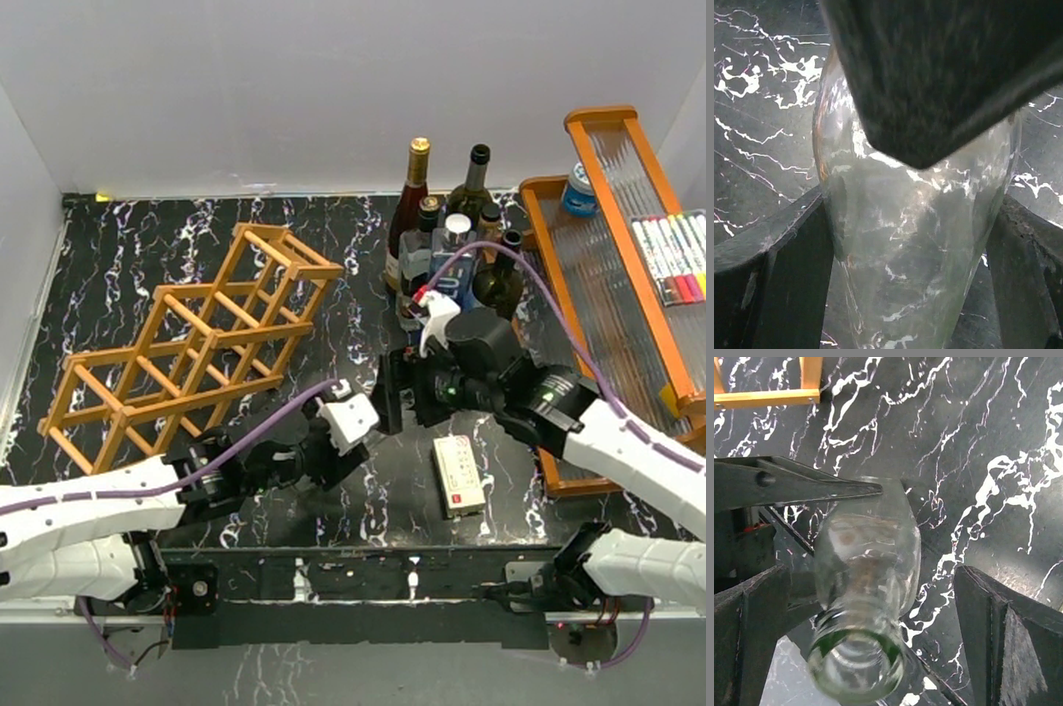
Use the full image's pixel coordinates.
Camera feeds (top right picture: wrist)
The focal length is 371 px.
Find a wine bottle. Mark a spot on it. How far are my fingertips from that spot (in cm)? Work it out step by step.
Where the fingertips would meet: at (910, 191), depth: about 14.9 cm
Wine bottle: at (919, 186), depth: about 9.3 cm
Forward = object depth - fingertip depth = 9.3 - 14.9 = -5.6 cm
Right of the fingertips: about 0.3 cm
Down from the fingertips: about -0.8 cm
Total distance = sqrt(forward^2 + right^2 + down^2) = sqrt((-5.6)^2 + 0.3^2 + (-0.8)^2) = 5.7 cm
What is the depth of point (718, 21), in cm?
33.3
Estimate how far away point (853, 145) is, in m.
0.09
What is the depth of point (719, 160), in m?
0.30
